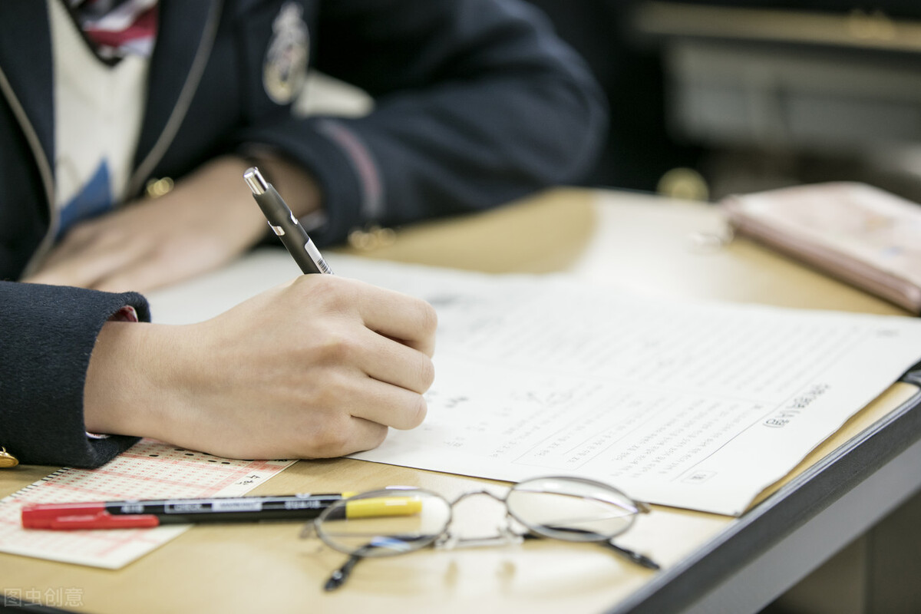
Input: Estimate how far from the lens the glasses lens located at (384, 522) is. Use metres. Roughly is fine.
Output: About 0.55 meters.
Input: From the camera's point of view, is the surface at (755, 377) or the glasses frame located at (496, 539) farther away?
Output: The surface at (755, 377).
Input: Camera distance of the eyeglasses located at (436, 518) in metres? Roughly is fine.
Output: About 0.55 meters.
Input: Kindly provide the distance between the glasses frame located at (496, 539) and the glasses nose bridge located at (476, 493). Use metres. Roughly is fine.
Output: About 0.03 meters.
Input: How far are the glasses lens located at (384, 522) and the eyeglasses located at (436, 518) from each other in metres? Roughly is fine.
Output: About 0.02 meters.
